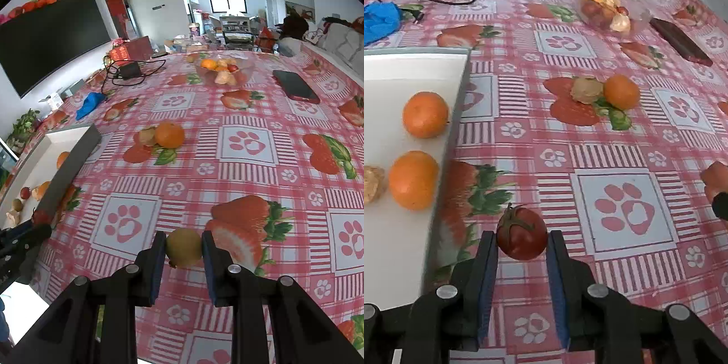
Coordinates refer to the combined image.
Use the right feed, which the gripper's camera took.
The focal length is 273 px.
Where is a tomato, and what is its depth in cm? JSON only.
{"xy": [522, 232], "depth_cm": 10.7}
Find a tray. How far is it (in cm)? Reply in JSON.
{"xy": [386, 66], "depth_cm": 23.8}
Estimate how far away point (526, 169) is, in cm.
19.9
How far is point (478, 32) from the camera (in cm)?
32.4
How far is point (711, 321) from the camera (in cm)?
13.4
